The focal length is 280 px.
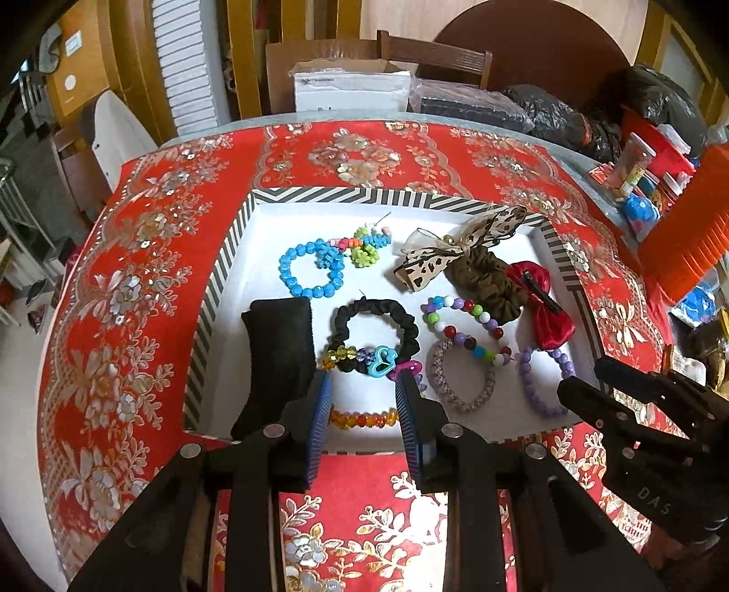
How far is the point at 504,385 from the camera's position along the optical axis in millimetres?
200

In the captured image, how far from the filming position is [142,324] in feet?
0.674

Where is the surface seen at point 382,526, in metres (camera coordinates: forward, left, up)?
(0.145, -0.012, -0.148)

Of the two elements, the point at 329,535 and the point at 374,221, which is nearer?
the point at 329,535

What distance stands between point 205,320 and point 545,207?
1.464ft

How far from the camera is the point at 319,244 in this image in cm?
24.7

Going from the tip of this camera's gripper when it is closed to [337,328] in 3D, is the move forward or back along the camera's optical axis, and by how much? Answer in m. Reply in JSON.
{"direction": "forward", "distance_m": 0.077}

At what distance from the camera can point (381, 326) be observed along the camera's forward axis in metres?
0.219

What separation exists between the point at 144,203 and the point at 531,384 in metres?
0.517

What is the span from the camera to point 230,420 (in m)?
0.173

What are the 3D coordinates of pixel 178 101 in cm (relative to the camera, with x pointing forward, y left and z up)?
(64.0, 68.0, 74.6)

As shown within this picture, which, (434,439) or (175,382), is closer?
(434,439)

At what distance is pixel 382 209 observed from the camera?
0.272m

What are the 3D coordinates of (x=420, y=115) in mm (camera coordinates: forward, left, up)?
(473, -115, 393)

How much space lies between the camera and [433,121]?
18.27 inches

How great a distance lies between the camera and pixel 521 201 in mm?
338

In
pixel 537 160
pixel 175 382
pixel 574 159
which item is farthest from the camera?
pixel 574 159

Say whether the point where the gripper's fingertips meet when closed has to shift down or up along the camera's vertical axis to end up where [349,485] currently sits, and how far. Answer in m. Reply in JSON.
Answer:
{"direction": "down", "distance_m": 0.085}

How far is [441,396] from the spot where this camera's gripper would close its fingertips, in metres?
0.089

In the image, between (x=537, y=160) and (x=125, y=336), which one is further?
(x=537, y=160)

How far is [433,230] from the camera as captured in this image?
27.9 centimetres

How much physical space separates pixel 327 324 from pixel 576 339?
238 mm

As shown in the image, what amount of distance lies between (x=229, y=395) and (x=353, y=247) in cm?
16.1

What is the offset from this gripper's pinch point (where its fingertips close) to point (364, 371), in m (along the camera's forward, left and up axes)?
(0.065, 0.000, -0.012)

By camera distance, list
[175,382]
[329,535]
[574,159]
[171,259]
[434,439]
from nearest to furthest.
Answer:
[434,439] → [329,535] → [175,382] → [171,259] → [574,159]

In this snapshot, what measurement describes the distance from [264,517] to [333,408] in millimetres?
142

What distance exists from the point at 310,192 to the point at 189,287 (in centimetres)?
14.9
